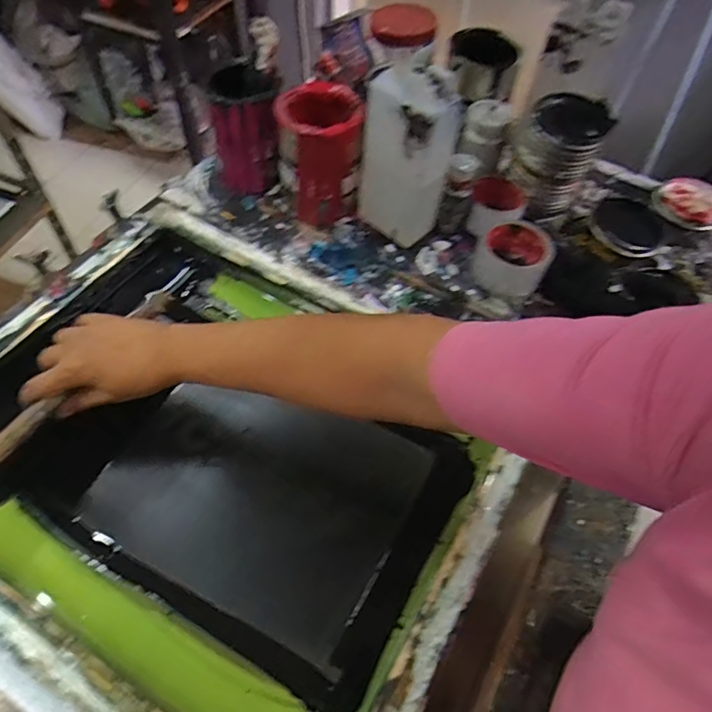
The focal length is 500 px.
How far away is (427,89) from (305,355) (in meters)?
0.341

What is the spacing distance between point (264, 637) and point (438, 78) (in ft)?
1.883

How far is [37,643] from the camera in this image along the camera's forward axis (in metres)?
0.398

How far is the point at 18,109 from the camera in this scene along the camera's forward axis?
198.7 cm

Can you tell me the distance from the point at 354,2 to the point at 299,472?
213.9 centimetres

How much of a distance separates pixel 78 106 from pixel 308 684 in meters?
2.452

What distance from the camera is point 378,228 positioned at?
0.725m

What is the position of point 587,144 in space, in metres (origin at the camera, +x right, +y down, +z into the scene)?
(0.299, -0.272, 0.647)

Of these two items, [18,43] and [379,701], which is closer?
[379,701]

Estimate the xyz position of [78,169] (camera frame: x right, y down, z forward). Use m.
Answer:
(-1.125, -0.756, 2.034)

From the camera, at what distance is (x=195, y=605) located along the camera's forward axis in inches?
17.77

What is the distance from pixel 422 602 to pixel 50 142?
2.326m

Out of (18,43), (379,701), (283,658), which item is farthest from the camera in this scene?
(18,43)

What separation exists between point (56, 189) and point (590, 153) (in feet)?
6.788

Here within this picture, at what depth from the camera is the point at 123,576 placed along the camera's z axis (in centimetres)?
46.4

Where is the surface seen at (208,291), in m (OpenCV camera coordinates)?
(-0.193, -0.085, 0.658)

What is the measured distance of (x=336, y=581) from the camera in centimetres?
49.4

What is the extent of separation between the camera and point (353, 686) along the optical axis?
0.422 m

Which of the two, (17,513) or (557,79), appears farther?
(557,79)

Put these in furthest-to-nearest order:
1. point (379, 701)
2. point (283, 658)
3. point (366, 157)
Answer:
point (366, 157) → point (283, 658) → point (379, 701)

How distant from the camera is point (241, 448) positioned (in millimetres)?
533

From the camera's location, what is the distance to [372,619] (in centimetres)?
45.9
